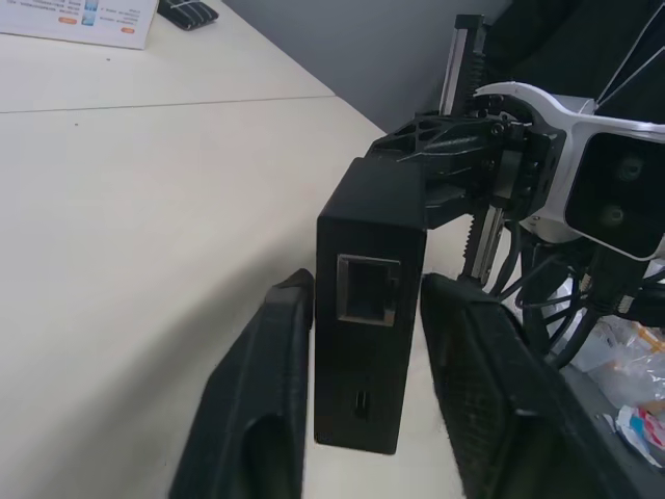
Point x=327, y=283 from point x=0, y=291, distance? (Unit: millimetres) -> 165
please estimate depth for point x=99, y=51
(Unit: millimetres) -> 355
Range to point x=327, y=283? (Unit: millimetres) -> 90
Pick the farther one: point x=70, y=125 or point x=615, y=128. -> point x=70, y=125
